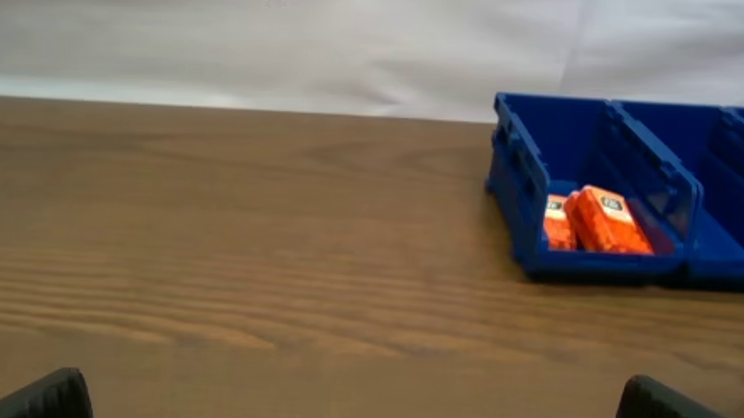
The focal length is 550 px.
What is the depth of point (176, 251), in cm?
39.2
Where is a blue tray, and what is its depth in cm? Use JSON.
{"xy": [569, 140], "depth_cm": 47.3}
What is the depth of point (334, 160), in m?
0.519
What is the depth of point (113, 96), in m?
0.615
